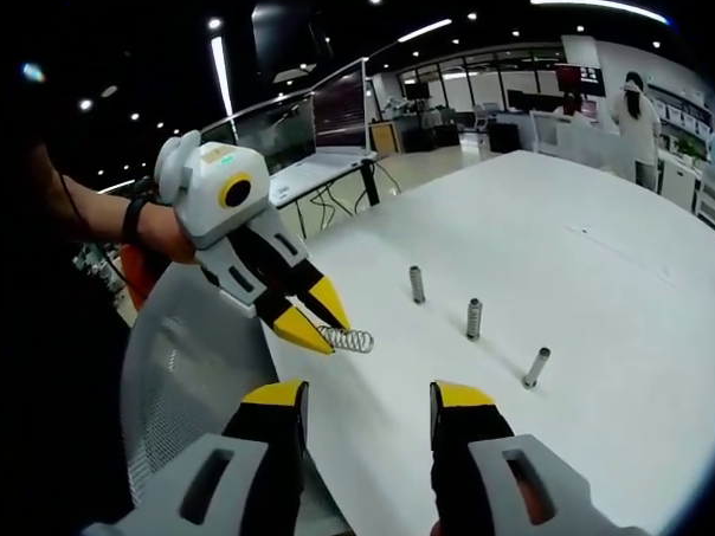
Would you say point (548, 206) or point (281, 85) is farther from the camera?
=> Point (281, 85).
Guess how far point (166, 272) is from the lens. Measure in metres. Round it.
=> 0.3 meters.
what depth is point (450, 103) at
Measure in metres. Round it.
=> 4.5 meters.
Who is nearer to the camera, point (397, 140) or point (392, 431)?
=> Point (392, 431).
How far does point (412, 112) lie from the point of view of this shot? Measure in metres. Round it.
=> 4.6 meters.
